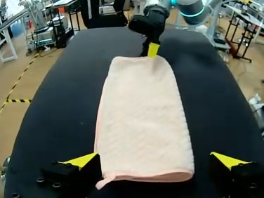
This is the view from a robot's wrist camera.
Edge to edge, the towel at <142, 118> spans 19 centimetres.
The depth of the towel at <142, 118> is 30 centimetres.
